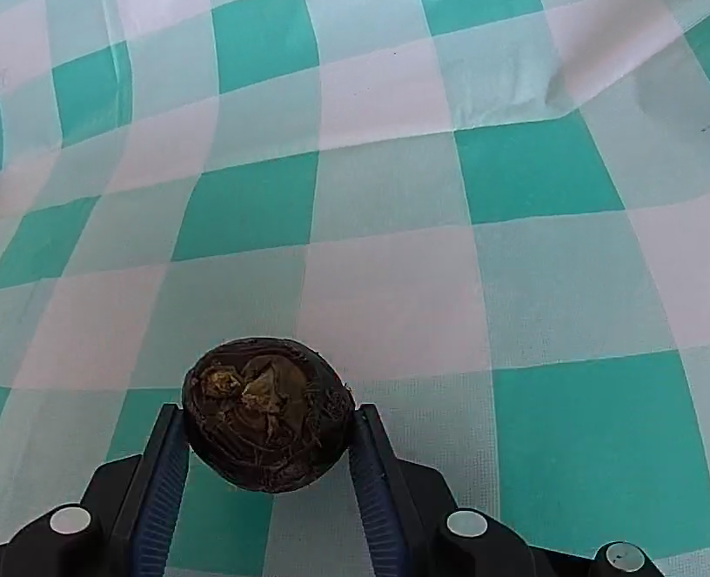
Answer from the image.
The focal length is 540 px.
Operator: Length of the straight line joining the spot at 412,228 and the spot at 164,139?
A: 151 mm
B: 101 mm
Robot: A
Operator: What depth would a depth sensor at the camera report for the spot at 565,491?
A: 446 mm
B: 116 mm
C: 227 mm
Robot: B
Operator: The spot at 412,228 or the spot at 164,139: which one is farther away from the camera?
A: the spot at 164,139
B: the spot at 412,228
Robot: A
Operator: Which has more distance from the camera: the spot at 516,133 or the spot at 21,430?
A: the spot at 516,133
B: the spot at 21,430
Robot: A
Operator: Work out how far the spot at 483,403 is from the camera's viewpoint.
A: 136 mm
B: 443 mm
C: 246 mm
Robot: A
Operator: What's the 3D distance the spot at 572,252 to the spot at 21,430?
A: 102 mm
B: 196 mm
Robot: B
